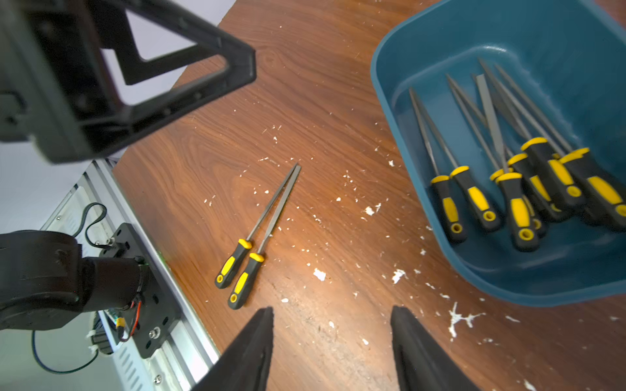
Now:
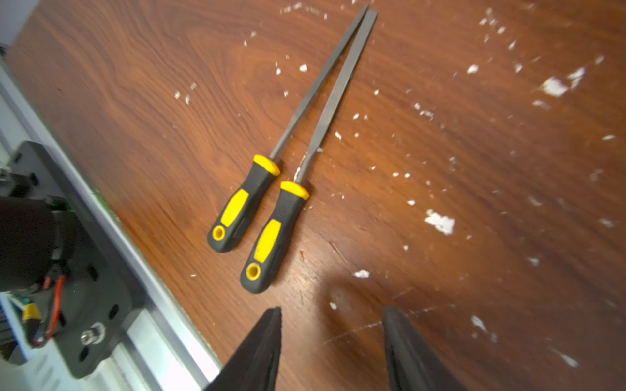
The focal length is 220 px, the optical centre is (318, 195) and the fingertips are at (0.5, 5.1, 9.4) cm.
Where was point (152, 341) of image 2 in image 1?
[183, 339]
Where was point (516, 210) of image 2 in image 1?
[350, 270]
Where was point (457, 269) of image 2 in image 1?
[325, 298]
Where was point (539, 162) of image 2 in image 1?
[361, 247]
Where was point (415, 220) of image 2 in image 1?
[309, 273]
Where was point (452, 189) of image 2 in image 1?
[325, 258]
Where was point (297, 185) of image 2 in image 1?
[257, 254]
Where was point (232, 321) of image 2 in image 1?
[224, 326]
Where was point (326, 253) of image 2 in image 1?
[270, 289]
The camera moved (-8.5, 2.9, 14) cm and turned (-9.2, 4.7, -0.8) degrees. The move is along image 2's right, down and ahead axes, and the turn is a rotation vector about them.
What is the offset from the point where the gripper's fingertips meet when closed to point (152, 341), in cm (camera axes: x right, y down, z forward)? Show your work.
In image 1: (183, 339)
Lens distortion: small, but non-square pixels can throw off triangulation
Estimated depth: about 15.0 cm
Right of the camera: about -11.3 cm
Down from the camera: about 9.3 cm
From the fingertips = (right, down, depth) - fingertips = (-11.3, 9.3, 15.0) - (0.5, 5.1, 9.4) = (-11.8, 4.2, 5.6) cm
Would closing now pinch that exact spot? no
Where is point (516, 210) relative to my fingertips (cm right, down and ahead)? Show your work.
In image 1: (350, 270)
Lens distortion: small
With the camera's turn undone = (350, 270) rotated by (9.2, -4.7, 0.8) degrees = (330, 232)
Shift in x = 330 - 516 = -186 px
Pixels from centre = 330 - 318 = 12 px
Depth = (focal length * move right - pixels from centre * move ahead) / shift = (220 * (-8.5) - 12 * 14) / (-186) = (-1870 - 168) / (-186) = -2038 / (-186) = 11.0 cm
Right of the camera = (x - centre x) * depth / focal length = (516 - 318) * 11.0 / 220 = 9.9 cm
Down from the camera = (y - centre y) * depth / focal length = (210 - 195) * 11.0 / 220 = 0.8 cm
From the fingertips = (right, down, depth) - fingertips = (9.9, 0.8, 11.0) - (0.5, 5.1, 9.4) = (9.4, -4.3, 1.6) cm
Would closing now pinch that exact spot? no
